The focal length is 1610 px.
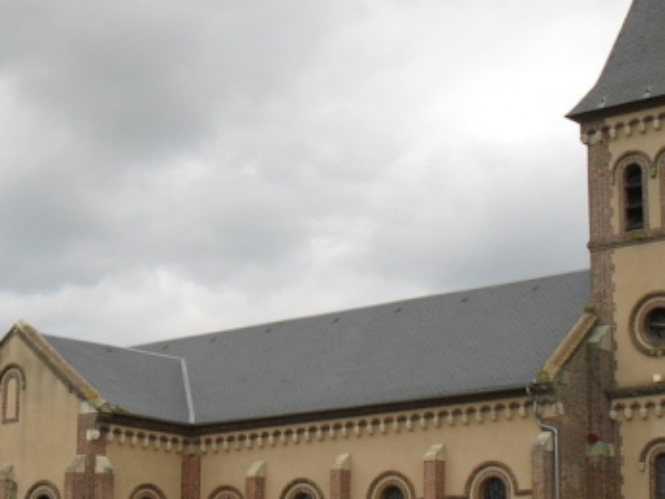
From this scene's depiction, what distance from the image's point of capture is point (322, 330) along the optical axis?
5501 cm

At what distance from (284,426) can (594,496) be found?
1084cm

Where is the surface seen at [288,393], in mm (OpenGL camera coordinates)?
(-1444, -4693, -52285)

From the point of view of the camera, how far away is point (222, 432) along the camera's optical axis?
52.6 m

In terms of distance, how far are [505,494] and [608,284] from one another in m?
6.75

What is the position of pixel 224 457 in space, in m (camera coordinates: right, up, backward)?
(-3.54, -6.81, -52.68)

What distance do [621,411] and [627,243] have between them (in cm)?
484

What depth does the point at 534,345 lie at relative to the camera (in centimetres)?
4719

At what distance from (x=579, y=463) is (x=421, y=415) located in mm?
5292

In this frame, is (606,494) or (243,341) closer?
(606,494)

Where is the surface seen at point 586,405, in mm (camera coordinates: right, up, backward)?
(7090, -4354, -45301)

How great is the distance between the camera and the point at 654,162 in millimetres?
46522

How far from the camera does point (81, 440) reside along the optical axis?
50.6 m

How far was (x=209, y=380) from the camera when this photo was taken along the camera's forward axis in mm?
55734

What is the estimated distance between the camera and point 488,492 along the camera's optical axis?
46.0m

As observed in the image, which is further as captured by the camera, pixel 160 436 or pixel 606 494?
pixel 160 436

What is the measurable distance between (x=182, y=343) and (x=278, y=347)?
5.17 m

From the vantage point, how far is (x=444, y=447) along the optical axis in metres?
47.0

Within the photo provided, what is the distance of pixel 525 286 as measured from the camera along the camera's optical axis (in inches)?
1996

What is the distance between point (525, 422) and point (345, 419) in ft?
21.5

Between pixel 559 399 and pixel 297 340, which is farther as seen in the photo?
pixel 297 340
